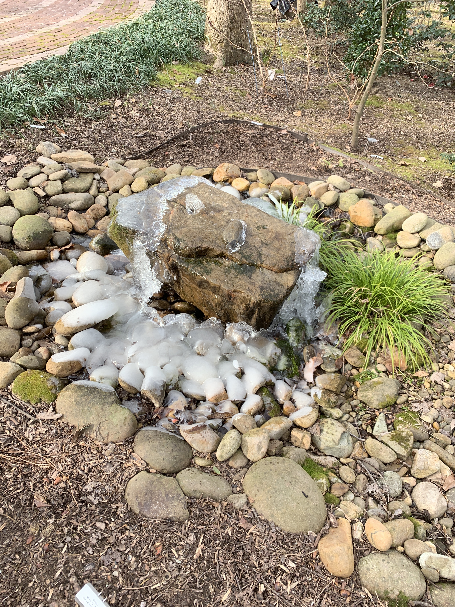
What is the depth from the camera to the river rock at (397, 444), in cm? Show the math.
Edges: (380, 439), (413, 439)
True span across the line of sight ≈ 18.6 cm
Span in pixels = 413 - 380 = 33 px
Focal length ≈ 390 px
Distance from the camera = focal length · true span / span in pixels = 390 · 18.6 / 33 = 219.8 cm
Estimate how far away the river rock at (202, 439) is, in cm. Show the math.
Edges: (185, 424), (215, 451)
True span across the line of sight ≈ 21.1 cm
Span in pixels = √((215 - 185)² + (451 - 424)²) = 40 px
Distance from the camera = focal length · true span / span in pixels = 390 · 21.1 / 40 = 205.7 cm
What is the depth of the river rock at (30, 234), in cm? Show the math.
Edges: (12, 231), (53, 231)
True span across the line of sight ≈ 32.4 cm
Span in pixels = 53 - 12 = 41 px
Distance from the camera = focal length · true span / span in pixels = 390 · 32.4 / 41 = 308.2 cm
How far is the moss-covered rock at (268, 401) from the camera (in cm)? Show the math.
Edges: (259, 388), (273, 417)
True span across the line of sight ≈ 19.6 cm
Span in pixels = √((273 - 259)² + (417 - 388)²) = 32 px
Distance from the camera = focal length · true span / span in pixels = 390 · 19.6 / 32 = 238.9 cm
